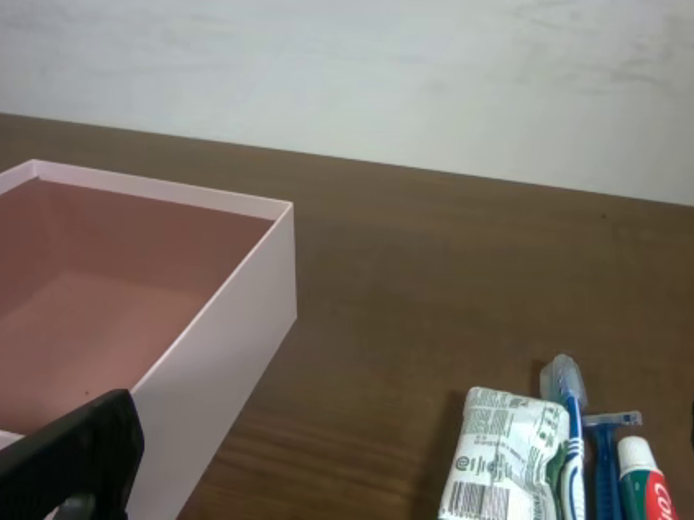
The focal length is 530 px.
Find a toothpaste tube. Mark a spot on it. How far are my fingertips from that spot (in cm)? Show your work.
Where the fingertips would meet: pixel (394, 418), depth ≈ 9.5 cm
Toothpaste tube: pixel (642, 484), depth ≈ 25.6 cm
Ahead = object depth − fingertip depth = 25.6 − 9.5 = 16.1 cm
Right of the fingertips ≈ 12.0 cm
Down from the fingertips ≈ 9.2 cm
Total distance = √(ahead² + right² + down²) = √(16.1² + 12.0² + 9.2²) = 22.1 cm
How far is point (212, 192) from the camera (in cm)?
34.4
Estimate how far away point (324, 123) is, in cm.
63.0
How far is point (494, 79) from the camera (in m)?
0.572
